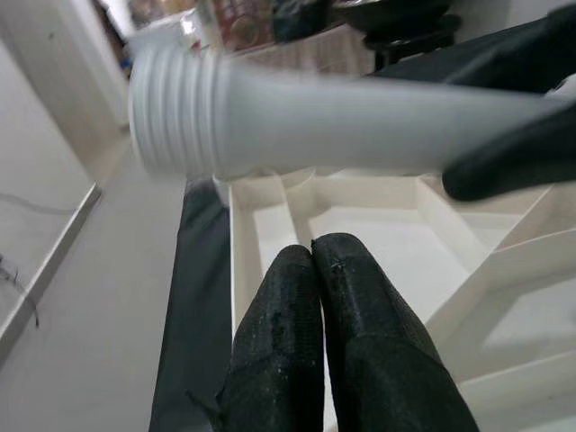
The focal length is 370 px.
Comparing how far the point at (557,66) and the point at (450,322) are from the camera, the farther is the point at (450,322).
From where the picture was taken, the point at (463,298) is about 22.6cm away.
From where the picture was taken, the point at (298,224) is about 35.7cm away.
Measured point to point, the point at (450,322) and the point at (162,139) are 19.2cm apart.
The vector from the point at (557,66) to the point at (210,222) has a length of 33.2cm.
